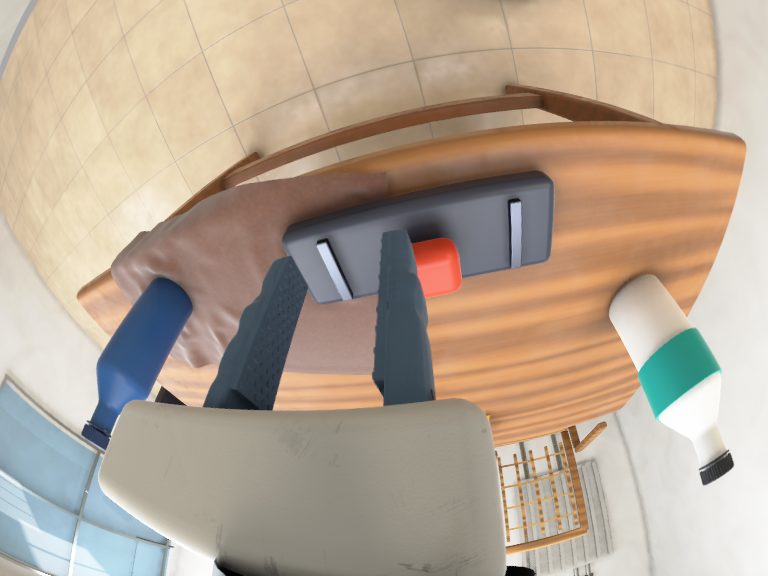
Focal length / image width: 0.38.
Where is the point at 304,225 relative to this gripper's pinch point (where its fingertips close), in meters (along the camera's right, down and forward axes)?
(-0.055, -0.025, 0.051)

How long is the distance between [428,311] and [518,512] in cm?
239.0

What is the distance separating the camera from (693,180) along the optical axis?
0.145m

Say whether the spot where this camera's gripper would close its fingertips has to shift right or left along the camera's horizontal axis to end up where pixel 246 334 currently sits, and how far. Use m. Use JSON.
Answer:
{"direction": "left", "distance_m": 0.054}

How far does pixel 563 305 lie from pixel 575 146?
161 mm

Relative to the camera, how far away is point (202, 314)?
0.276 meters

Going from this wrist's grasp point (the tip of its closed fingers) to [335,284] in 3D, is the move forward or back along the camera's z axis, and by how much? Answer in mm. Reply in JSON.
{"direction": "forward", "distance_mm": 66}

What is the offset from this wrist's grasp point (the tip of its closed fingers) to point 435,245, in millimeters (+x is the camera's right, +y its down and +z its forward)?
(27, -7, 23)

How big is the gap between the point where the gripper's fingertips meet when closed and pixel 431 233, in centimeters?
5.5

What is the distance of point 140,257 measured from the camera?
221mm

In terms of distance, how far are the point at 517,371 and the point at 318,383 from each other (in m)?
0.258

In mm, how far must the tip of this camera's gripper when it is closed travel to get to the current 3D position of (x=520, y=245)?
98

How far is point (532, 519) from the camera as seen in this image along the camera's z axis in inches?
59.27

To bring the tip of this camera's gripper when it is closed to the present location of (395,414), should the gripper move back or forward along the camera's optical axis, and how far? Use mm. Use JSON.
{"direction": "back", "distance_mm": 83}

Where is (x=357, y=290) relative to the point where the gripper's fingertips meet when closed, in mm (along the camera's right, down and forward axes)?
(-21, 19, 78)

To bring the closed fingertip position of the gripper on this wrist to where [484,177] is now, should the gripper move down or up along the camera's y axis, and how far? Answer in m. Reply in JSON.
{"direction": "up", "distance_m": 0.055}

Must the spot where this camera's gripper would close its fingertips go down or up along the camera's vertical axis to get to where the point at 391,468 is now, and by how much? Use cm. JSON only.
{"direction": "down", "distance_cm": 4.9}

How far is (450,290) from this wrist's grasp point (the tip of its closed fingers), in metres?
0.054

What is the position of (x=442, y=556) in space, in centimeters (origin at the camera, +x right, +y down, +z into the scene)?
(0.9, 4.1, 3.0)

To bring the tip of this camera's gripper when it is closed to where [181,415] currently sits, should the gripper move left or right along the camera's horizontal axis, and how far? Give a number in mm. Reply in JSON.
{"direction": "left", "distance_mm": 61}
